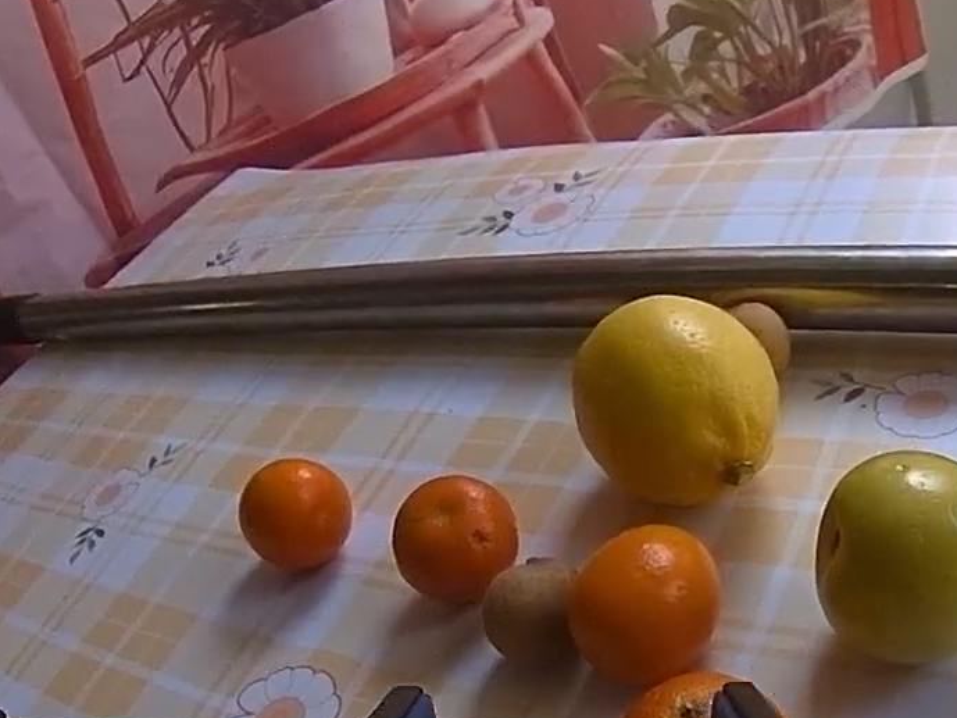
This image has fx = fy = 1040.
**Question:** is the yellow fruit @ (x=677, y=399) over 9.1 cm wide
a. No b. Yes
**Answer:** a. No

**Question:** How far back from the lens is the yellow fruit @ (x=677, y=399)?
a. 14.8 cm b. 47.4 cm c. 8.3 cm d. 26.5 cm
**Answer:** d. 26.5 cm

